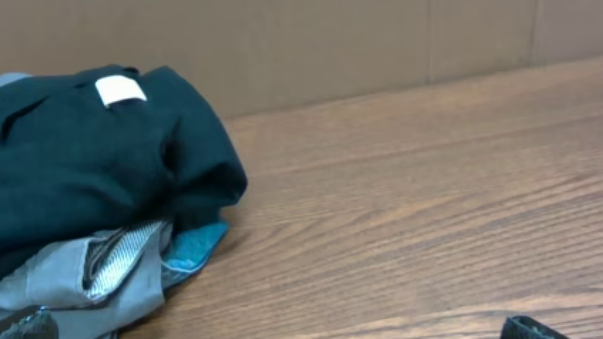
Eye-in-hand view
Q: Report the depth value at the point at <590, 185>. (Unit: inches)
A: 15.6
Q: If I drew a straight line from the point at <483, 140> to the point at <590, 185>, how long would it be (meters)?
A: 0.112
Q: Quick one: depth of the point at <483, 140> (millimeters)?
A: 484
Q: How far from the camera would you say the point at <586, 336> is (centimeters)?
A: 27.6
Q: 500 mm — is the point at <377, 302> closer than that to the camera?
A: Yes.
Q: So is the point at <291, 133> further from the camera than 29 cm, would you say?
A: Yes.
